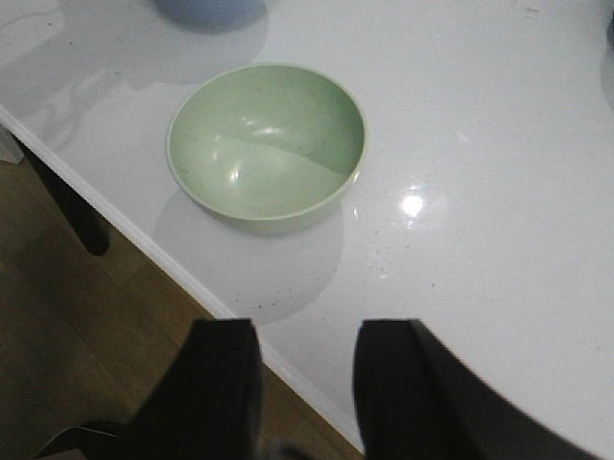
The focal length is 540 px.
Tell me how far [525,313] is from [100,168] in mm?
323

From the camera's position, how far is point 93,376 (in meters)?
1.15

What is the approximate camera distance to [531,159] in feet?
1.37

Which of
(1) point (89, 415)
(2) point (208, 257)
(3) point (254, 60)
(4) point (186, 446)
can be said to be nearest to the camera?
(4) point (186, 446)

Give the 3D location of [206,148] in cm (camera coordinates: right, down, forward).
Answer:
(-7.2, -5.9, 38.6)

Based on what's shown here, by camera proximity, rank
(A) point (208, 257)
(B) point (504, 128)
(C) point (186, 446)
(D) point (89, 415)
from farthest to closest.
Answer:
(D) point (89, 415) → (B) point (504, 128) → (A) point (208, 257) → (C) point (186, 446)

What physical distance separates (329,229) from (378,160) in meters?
0.07

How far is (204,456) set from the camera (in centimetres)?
7.3

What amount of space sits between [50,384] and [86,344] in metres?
0.10

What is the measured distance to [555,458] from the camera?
70 mm

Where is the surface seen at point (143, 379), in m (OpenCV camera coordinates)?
(-0.344, 0.313, 1.139)

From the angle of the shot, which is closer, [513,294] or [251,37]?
[513,294]

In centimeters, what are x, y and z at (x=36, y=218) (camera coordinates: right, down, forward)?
(-67.0, -2.9, 133.2)

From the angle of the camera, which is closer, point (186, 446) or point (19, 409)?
point (186, 446)

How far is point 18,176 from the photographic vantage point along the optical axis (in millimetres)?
1393

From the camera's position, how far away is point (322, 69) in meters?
0.47

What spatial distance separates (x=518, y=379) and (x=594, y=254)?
0.11 m

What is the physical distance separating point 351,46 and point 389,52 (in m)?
0.03

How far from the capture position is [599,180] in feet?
1.33

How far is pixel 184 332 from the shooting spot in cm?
118.5

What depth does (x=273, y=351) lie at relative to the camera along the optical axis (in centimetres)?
34.4

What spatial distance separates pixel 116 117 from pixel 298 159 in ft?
0.52
